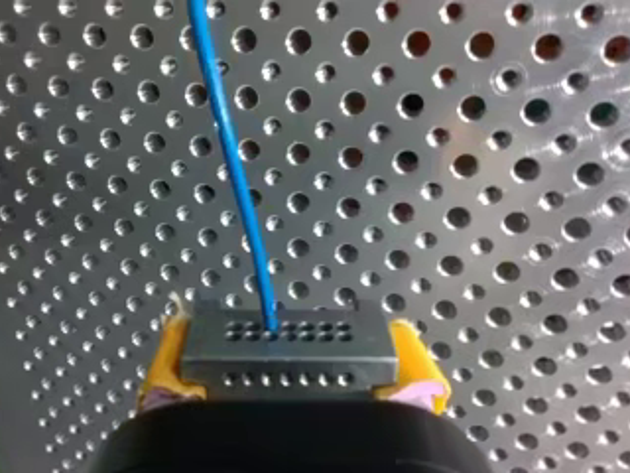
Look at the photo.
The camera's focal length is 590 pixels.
Is the point at [85, 221] less than 10 cm out from the lens? Reply YES or NO.
=> NO
Looking at this photo, what's the depth of the perforated table at [550, 198] in cm?
=> In this image, the depth of the perforated table at [550, 198] is roughly 21.5 cm.
Work out how far the point at [241, 83] is from the camera's viewpoint. (Unit: cm)
=> From the lens, the point at [241, 83] is about 21.9 cm away.
depth from camera for the point at [434, 298]
(Unit: cm)
=> The range from the camera to the point at [434, 298] is 23.9 cm.
The point at [538, 259] is how far from the perforated table at [550, 198] in cm?
=> Measured point to point, the perforated table at [550, 198] and the point at [538, 259] are 2.3 cm apart.
Looking at this photo, what's the depth of the point at [195, 198] in cm?
=> In camera coordinates, the point at [195, 198] has a depth of 24.4 cm.
